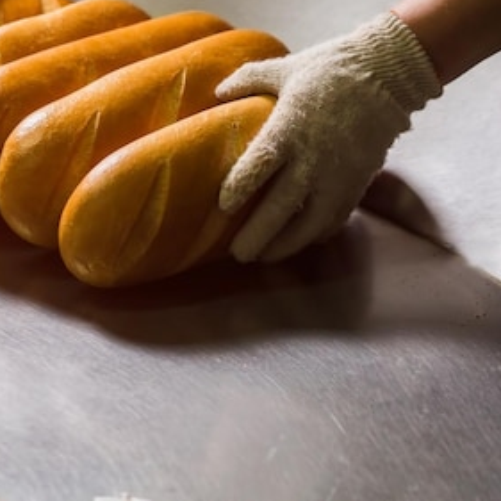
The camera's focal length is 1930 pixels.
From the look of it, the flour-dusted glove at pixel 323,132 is 48.3 inches from the camera.
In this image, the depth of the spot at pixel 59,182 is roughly 49.1 inches.
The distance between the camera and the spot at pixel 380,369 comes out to 45.6 inches.
